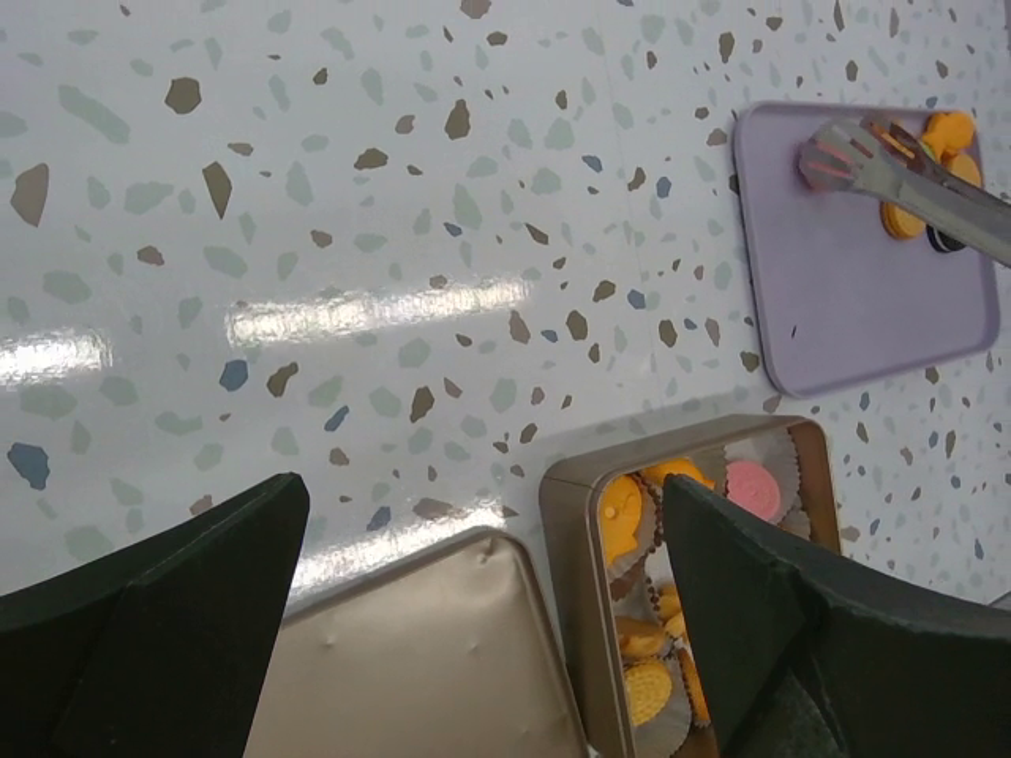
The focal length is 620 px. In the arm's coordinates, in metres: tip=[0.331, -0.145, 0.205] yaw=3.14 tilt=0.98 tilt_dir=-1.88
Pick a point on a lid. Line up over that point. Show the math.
Lid: at (430, 659)
Where the gripper would land: (344, 454)
Error right in the image ≈ 0.049 m
Error up in the image ≈ -0.112 m
Image right, in the arm's axes = (cos(yaw), sin(yaw)) = (cos(3.14), sin(3.14)) = (-1.000, 0.002)
Image up, in the arm's axes = (-sin(yaw), cos(yaw)) = (-0.002, -1.000)
Move = error right × image right + error up × image up = 0.049 × (-1.000, 0.002) + (-0.112) × (-0.002, -1.000) = (-0.049, 0.112) m
Goal = tip + move = (0.331, -0.145) + (-0.049, 0.112) = (0.282, -0.033) m
Distance to move = √((-0.049)² + 0.112²) = 0.122 m
Lined up before the move (within 0.02 m)? 0.122 ≥ 0.02, so no
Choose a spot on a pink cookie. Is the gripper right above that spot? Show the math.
Pink cookie: at (752, 488)
Where the gripper would land: (344, 454)
Error right in the image ≈ 0.265 m
Error up in the image ≈ -0.026 m
Image right, in the arm's axes = (cos(yaw), sin(yaw)) = (cos(3.14), sin(3.14)) = (-1.000, 0.002)
Image up, in the arm's axes = (-sin(yaw), cos(yaw)) = (-0.002, -1.000)
Move = error right × image right + error up × image up = 0.265 × (-1.000, 0.002) + (-0.026) × (-0.002, -1.000) = (-0.265, 0.027) m
Goal = tip + move = (0.331, -0.145) + (-0.265, 0.027) = (0.066, -0.118) m
Distance to move = √((-0.265)² + 0.027²) = 0.266 m
Lined up (within 0.02 m)? 0.266 ≥ 0.02, so no
